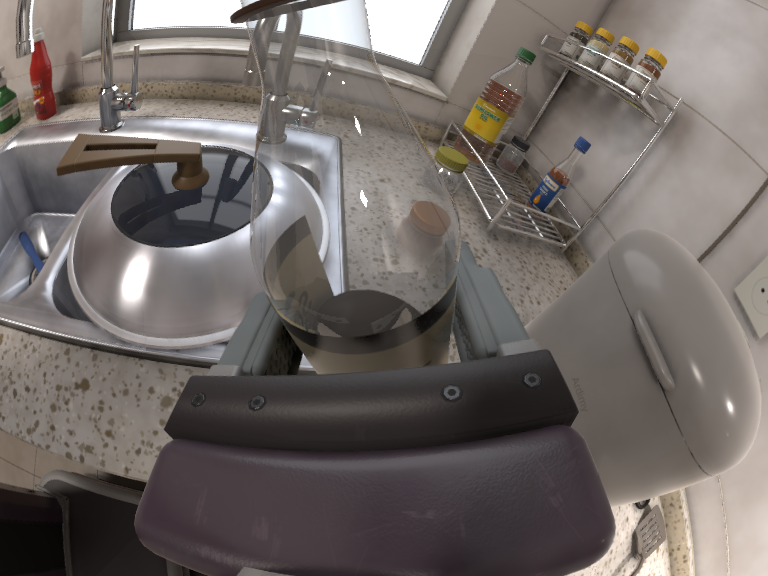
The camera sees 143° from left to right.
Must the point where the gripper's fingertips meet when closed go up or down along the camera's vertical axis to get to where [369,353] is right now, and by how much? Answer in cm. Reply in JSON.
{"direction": "down", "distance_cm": 2.6}

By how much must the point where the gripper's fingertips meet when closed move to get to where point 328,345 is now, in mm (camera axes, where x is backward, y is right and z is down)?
(69, -11, 24)

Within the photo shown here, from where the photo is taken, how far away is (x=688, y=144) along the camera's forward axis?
287 mm

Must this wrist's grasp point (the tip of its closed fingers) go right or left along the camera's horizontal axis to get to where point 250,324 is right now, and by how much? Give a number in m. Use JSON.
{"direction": "left", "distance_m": 0.045}

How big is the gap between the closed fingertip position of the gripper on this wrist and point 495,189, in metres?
0.50

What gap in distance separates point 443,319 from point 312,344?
0.133 ft

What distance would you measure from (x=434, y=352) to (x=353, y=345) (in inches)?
1.36

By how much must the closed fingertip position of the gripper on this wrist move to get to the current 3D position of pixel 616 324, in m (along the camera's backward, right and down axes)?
(-0.021, 0.171, 0.034)

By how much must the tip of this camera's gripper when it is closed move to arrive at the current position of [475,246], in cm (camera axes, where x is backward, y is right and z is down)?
(-29.3, 14.2, -5.5)

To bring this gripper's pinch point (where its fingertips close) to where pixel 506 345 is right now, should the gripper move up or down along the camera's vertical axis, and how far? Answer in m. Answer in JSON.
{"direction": "down", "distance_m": 0.023}

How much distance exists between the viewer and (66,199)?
14.75 inches

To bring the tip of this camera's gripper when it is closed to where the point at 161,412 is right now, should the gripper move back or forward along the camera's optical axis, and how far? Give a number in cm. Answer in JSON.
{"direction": "forward", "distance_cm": 2.6}

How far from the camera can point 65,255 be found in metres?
0.20

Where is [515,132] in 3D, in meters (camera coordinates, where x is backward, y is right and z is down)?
(-0.670, 0.339, -0.400)

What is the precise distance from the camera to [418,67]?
0.65 metres

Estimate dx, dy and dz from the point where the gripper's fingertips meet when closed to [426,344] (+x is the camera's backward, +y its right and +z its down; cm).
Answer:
(5.9, 1.8, 2.5)

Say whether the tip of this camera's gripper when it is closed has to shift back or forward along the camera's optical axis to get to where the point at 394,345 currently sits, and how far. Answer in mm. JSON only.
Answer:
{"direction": "back", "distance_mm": 68}

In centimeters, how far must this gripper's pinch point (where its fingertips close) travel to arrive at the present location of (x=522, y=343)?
8.9

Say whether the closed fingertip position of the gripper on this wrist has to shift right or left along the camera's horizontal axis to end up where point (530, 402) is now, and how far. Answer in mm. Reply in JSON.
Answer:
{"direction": "right", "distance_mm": 34}
